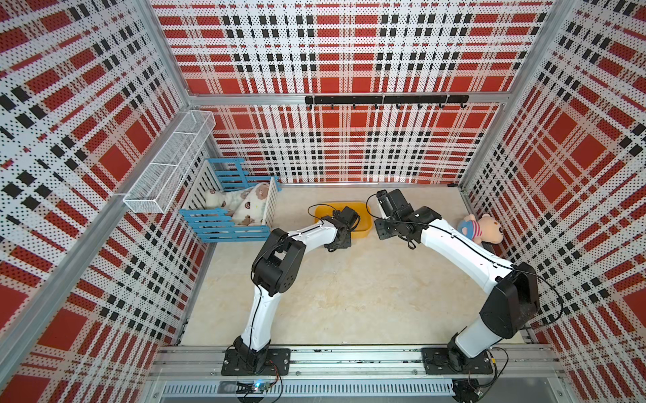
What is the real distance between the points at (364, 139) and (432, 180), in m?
0.439
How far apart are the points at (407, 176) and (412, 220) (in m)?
0.736
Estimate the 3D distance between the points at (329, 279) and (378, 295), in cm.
18.4
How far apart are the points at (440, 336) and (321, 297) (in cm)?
41.5
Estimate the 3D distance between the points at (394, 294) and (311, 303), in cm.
30.1
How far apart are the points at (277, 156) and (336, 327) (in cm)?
78.3
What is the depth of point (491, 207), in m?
1.069
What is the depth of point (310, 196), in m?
1.191
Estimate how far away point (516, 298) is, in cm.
43.8
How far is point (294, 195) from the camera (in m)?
1.196
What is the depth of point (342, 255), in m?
0.978
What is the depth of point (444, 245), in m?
0.534
